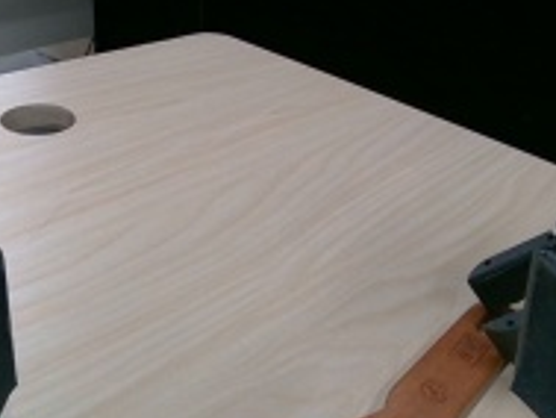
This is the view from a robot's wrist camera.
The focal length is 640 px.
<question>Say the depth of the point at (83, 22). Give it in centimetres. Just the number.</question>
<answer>178.2</answer>
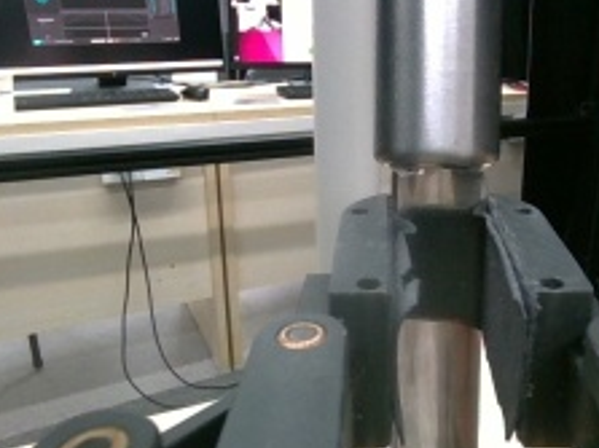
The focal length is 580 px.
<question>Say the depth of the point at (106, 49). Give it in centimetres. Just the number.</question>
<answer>161.7</answer>
